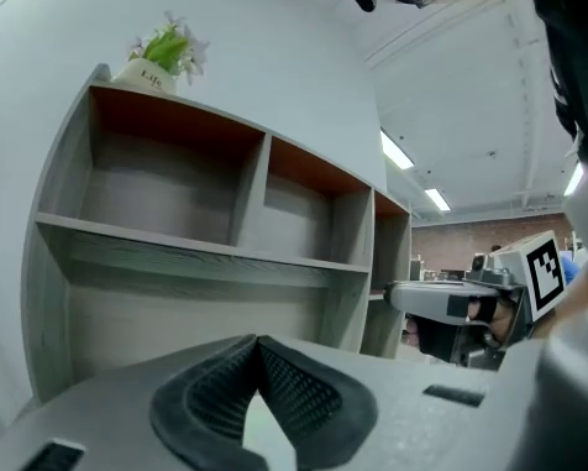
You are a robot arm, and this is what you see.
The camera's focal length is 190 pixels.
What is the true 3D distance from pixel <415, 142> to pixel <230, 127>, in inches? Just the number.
122.6

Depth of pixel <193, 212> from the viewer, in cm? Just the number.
33.7

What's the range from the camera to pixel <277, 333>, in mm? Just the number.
428

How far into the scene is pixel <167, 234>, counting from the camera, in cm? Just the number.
30.3

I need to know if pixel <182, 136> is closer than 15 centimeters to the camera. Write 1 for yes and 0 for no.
0

